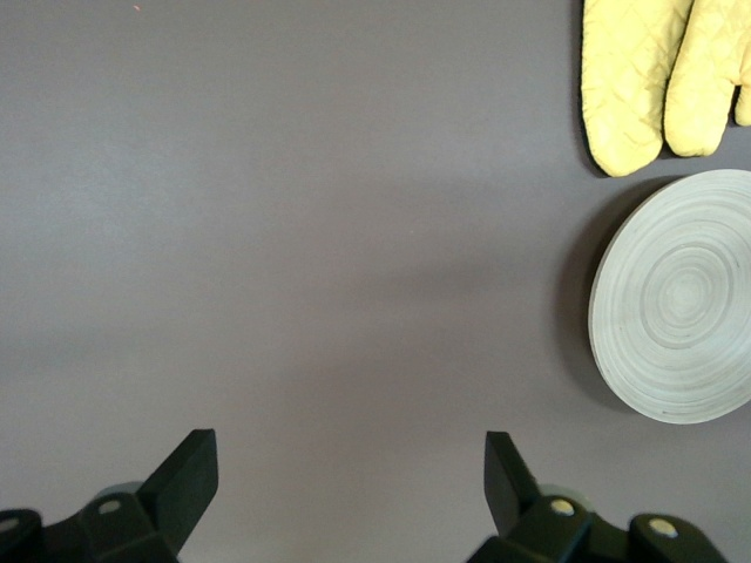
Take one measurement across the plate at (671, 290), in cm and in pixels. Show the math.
True span: about 28.2 cm
Edge pixels: (670, 184), (670, 421)
Span in the image = 421 - 184 = 237 px
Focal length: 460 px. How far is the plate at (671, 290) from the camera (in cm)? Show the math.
Depth = focal length * true span / span in the image = 460 * 28.2 / 237 = 54.7 cm
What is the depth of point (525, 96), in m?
0.47
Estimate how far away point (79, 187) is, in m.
0.41
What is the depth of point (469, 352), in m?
0.52
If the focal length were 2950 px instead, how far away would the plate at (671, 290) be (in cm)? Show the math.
Depth = focal length * true span / span in the image = 2950 * 28.2 / 237 = 351.0 cm
